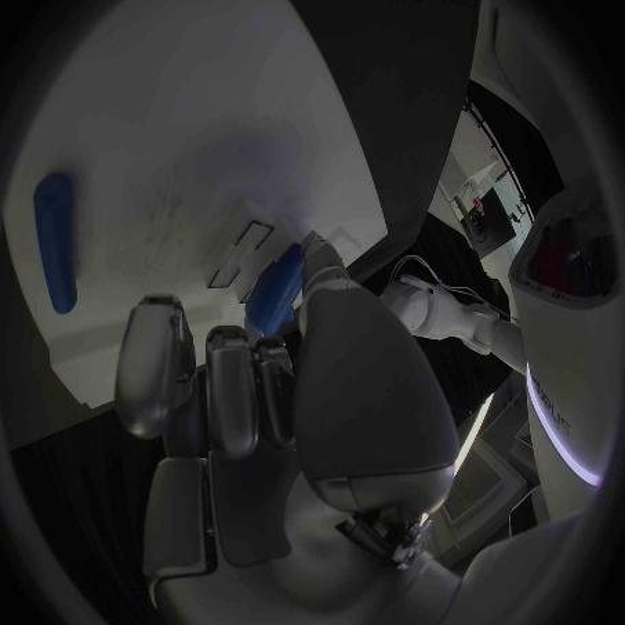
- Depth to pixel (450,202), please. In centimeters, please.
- about 117.1cm
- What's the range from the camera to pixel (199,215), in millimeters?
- about 78mm
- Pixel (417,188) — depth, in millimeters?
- about 223mm
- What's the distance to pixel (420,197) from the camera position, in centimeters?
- about 26.2cm
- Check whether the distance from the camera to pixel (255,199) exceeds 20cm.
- no
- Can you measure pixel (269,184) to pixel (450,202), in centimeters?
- about 170.1cm
